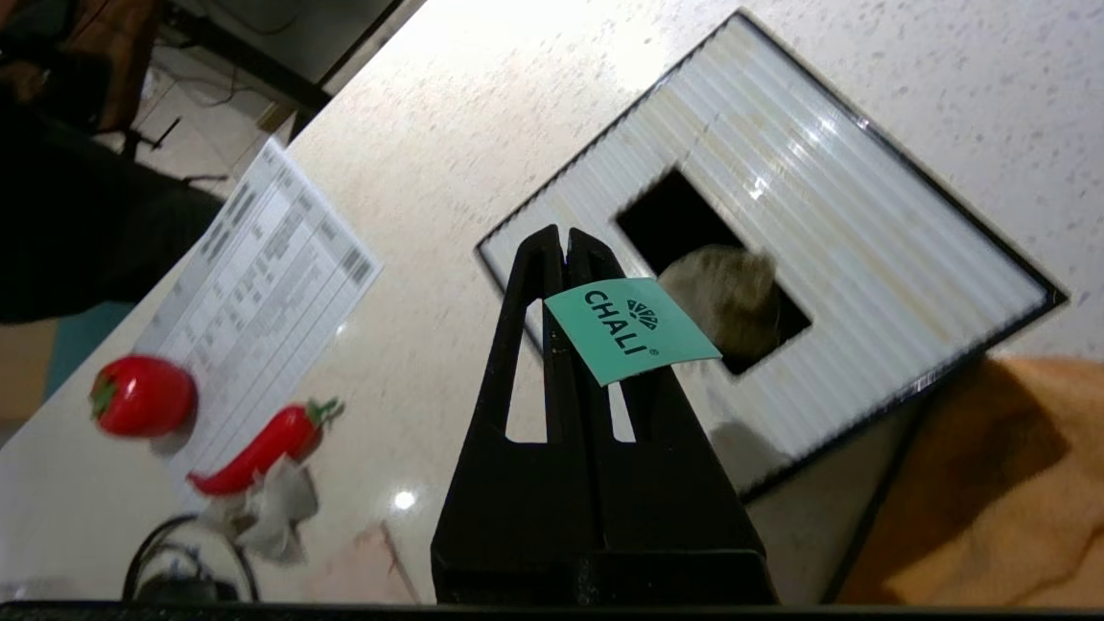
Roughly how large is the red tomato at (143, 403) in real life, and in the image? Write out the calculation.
True span ~ 7.1 cm
Endpoints: (143, 355), (143, 439)
Span in pixels = 439 - 355 = 84 px
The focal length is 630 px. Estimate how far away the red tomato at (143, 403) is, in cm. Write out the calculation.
Depth = focal length * true span / span in pixels = 630 * 7.1 / 84 = 53.2 cm
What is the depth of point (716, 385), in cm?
19.9
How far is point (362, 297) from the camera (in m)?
0.489
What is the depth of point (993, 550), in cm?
25.0
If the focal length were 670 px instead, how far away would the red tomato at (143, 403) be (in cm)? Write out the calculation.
Depth = focal length * true span / span in pixels = 670 * 7.1 / 84 = 56.6 cm
